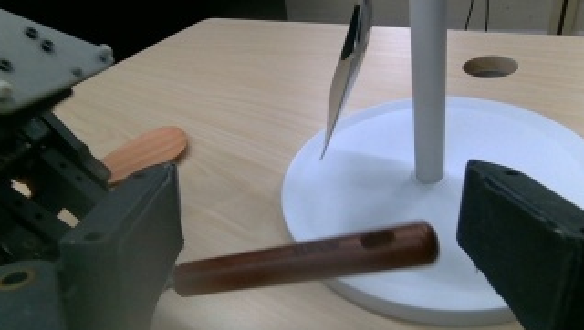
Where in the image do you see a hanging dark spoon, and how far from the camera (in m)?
(351,51), 0.199 m

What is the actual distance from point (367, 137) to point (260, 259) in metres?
0.175

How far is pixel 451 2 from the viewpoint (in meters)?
1.401

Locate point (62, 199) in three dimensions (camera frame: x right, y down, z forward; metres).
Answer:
(-0.118, 0.018, 0.202)

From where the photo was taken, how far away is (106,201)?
79 millimetres

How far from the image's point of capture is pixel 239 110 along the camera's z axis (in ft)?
1.403

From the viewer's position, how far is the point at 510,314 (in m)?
0.190

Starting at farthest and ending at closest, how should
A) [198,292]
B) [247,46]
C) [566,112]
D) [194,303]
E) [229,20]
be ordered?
[229,20], [247,46], [566,112], [194,303], [198,292]

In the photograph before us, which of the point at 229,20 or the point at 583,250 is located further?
the point at 229,20

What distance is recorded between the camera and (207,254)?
0.270 metres

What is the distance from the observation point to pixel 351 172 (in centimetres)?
29.1

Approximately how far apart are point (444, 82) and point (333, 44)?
1.051 feet

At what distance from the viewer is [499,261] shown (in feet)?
0.287

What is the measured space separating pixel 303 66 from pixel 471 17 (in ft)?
3.831

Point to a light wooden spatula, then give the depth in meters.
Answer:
(146, 150), 0.384 meters

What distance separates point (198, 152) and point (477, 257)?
0.315m

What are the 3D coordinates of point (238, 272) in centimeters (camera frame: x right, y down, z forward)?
(-2.5, 4.9, 18.1)

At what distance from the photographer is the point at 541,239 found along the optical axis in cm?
7.4

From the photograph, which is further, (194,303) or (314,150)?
(314,150)
